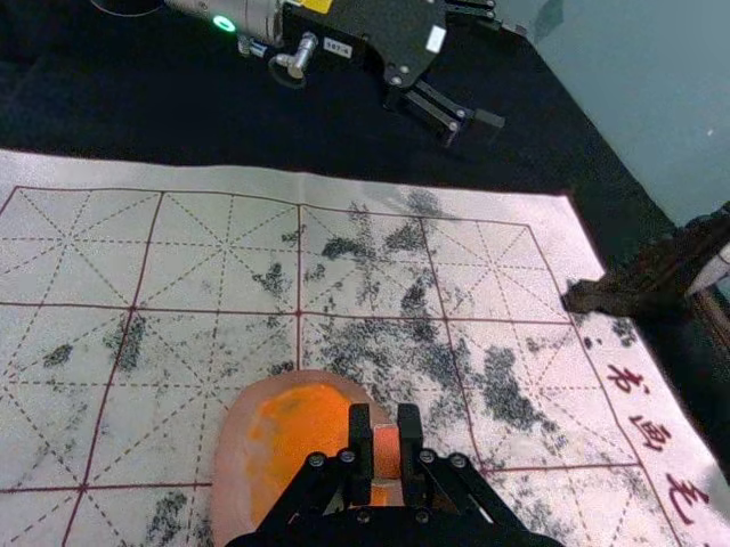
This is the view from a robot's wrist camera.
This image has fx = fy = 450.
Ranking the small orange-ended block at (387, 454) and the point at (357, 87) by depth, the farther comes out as the point at (357, 87).
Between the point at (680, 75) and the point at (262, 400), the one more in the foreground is the point at (262, 400).
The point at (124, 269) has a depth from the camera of 0.281 meters.
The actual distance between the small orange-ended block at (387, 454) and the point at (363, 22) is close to 0.238 meters.
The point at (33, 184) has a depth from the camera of 0.314 meters.
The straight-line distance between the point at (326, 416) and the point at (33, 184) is 0.267 meters.
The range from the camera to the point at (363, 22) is 0.264 meters.
